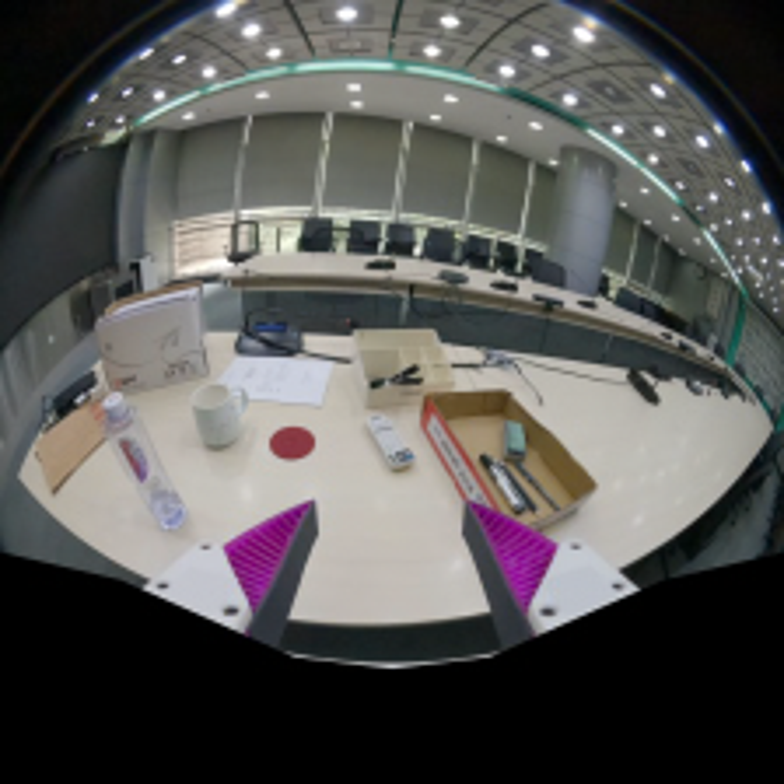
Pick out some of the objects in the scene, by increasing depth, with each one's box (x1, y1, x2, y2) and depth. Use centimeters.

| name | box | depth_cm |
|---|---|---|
| white mug | [192, 385, 248, 448] | 47.4 |
| white remote control | [368, 413, 413, 469] | 53.8 |
| black marker | [480, 455, 525, 514] | 55.2 |
| cardboard box | [94, 284, 210, 392] | 55.7 |
| red round coaster | [270, 427, 315, 458] | 56.1 |
| cardboard box | [420, 388, 595, 528] | 66.0 |
| cardboard box | [354, 329, 455, 410] | 72.4 |
| white paper sheet | [220, 357, 332, 406] | 73.5 |

